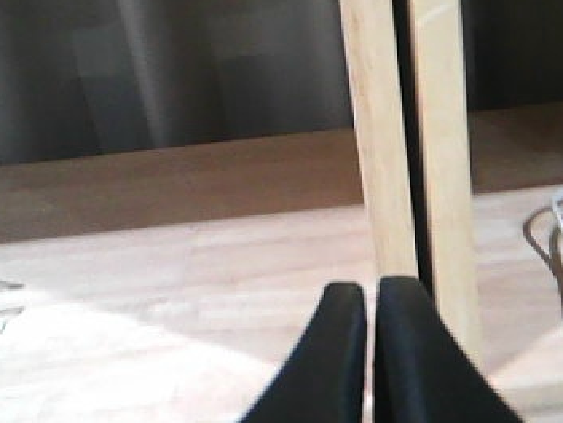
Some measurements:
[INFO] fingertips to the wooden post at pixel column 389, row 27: right 0.9 cm, up 0.6 cm and forward 16.7 cm
